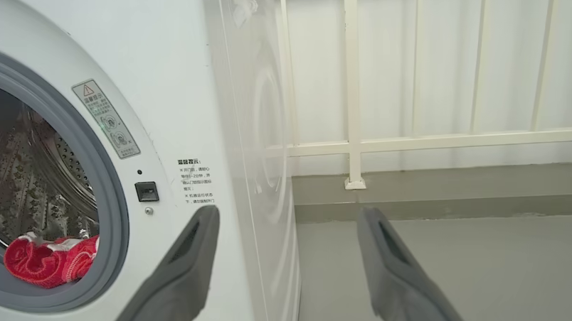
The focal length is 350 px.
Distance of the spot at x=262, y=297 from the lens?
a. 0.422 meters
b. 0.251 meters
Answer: a. 0.422 meters
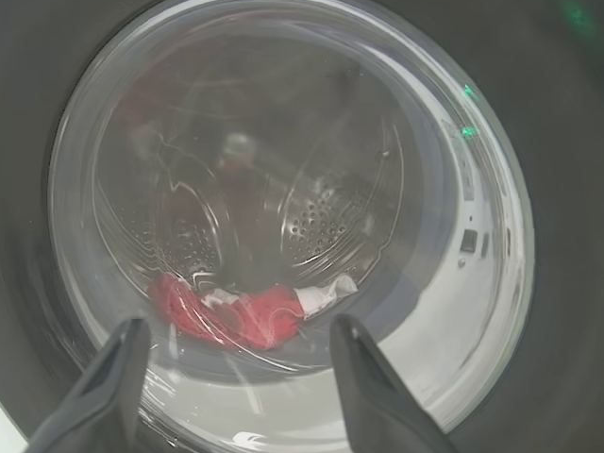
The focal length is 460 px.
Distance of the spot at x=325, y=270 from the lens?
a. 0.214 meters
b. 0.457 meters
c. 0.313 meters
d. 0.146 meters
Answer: b. 0.457 meters
